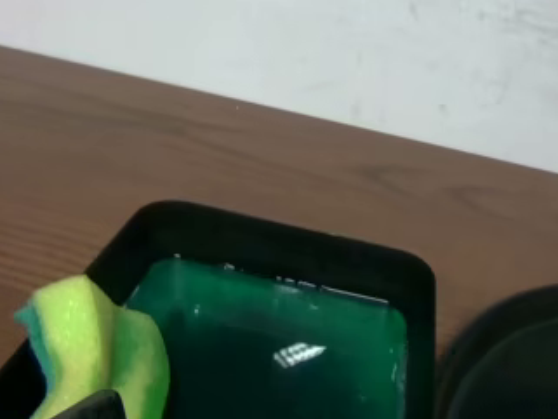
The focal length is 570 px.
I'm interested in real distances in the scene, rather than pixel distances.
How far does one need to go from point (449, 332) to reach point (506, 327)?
0.121 ft

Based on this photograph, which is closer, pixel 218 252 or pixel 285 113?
pixel 218 252

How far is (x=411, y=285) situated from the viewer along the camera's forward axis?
350mm

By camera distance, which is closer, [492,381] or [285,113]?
[492,381]

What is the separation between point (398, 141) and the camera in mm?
595

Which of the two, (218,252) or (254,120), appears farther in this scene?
(254,120)

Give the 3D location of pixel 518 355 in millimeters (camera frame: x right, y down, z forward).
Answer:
(150, 91, 334)

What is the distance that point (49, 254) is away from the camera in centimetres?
38.0

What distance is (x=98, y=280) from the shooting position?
311mm

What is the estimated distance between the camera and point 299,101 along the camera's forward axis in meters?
0.610

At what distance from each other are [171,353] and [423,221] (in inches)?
9.59

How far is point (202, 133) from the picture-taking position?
0.553 metres

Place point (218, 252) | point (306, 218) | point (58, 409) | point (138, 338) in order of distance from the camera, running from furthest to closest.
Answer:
point (306, 218), point (218, 252), point (138, 338), point (58, 409)

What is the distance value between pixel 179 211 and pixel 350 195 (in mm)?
171

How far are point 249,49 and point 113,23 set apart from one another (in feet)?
0.479

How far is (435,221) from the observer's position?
468mm

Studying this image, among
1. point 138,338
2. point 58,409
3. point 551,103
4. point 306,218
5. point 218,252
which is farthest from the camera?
point 551,103

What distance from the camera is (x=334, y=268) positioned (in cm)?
36.5

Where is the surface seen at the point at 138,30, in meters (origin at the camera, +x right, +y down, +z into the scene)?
(-0.144, -0.187, 0.616)

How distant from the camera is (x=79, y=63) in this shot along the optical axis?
25.86 inches

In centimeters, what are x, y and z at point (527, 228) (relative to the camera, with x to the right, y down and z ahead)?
(22.0, 1.7, 47.7)

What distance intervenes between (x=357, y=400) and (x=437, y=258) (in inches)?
6.34

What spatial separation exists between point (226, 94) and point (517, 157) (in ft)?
1.051
